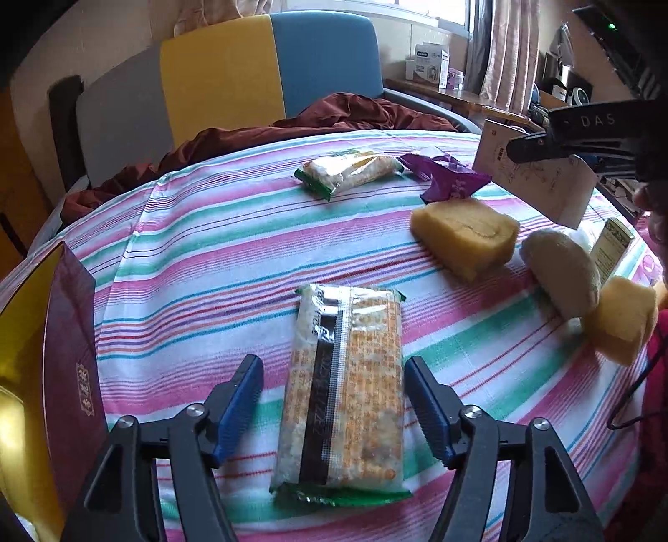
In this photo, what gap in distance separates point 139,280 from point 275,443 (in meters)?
0.165

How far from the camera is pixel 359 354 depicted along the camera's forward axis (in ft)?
0.354

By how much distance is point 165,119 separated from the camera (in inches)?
21.07

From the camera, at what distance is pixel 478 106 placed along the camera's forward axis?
61.3 centimetres

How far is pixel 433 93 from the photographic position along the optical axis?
0.683 meters

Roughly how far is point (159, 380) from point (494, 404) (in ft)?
0.596

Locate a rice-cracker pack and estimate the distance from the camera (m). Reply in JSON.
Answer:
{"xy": [345, 396], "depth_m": 0.096}

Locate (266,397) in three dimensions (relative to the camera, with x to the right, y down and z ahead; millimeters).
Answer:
(-31, 50, 111)

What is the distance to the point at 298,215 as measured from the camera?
0.199 meters

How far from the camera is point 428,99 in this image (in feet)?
2.372

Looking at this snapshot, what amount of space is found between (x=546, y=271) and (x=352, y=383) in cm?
15.9

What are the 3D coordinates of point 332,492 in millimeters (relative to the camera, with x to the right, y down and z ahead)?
(0, 74, 73)

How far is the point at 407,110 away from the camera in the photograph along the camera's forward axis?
0.515 meters

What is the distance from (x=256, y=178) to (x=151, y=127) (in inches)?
27.20

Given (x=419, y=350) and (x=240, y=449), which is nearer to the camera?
(x=240, y=449)

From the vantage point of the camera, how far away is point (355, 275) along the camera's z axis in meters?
0.158

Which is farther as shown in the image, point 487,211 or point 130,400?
point 487,211

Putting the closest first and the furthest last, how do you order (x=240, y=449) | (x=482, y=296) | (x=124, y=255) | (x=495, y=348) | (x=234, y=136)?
(x=240, y=449)
(x=495, y=348)
(x=482, y=296)
(x=124, y=255)
(x=234, y=136)

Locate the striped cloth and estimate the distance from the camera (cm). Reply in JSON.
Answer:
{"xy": [201, 267], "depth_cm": 16.5}
